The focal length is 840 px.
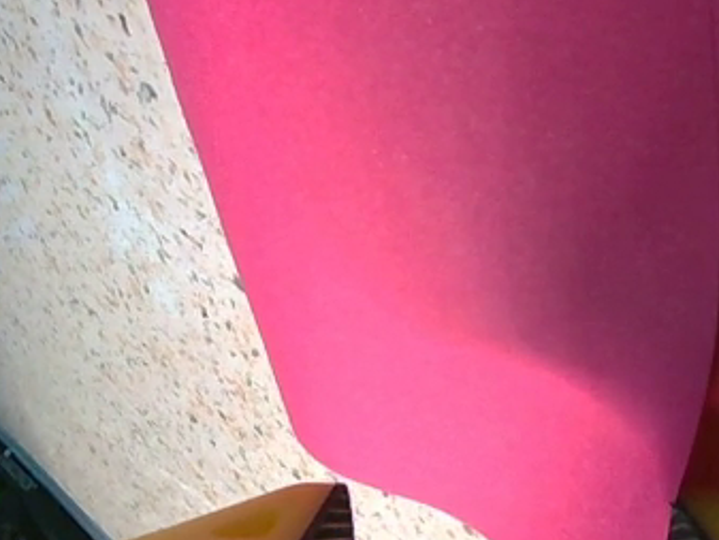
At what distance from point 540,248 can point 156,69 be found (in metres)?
0.080

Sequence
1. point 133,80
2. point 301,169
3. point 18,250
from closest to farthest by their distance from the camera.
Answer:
point 301,169 → point 133,80 → point 18,250

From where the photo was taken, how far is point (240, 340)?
0.168 metres

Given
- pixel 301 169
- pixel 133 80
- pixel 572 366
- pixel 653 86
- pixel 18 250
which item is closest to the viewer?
pixel 653 86

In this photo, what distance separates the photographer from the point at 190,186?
0.500 ft

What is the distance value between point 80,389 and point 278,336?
16.5 cm

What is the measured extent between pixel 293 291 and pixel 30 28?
8.4 cm

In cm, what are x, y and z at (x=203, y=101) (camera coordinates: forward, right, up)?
(13.1, -2.3, 2.6)

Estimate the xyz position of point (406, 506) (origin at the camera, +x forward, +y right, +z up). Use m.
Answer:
(0.146, 0.008, -0.040)

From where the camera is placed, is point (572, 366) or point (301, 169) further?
point (301, 169)

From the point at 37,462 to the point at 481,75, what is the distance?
0.420 m

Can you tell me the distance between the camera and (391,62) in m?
0.093

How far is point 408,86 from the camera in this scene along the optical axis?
9.3 centimetres

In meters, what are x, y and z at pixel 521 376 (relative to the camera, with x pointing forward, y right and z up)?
(0.102, 0.020, -0.013)

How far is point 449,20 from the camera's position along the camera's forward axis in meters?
0.083

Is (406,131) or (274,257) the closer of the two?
(406,131)

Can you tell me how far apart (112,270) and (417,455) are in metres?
0.106

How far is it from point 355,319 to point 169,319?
0.255 ft

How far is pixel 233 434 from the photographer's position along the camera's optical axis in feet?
0.646

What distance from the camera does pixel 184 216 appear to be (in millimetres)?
160

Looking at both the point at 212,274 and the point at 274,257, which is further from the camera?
the point at 212,274

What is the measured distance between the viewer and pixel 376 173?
4.14 inches

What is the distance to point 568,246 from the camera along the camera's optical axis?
85mm
